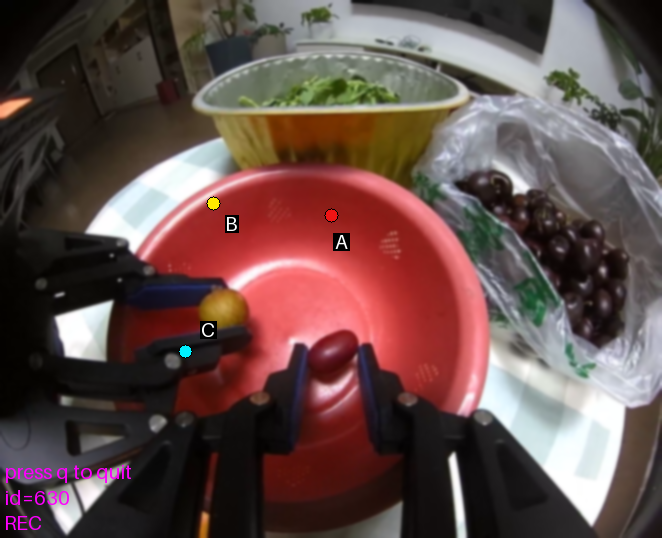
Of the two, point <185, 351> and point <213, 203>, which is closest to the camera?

Point <185, 351>.

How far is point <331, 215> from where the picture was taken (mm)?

160 mm.

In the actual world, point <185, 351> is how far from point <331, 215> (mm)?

118 mm.

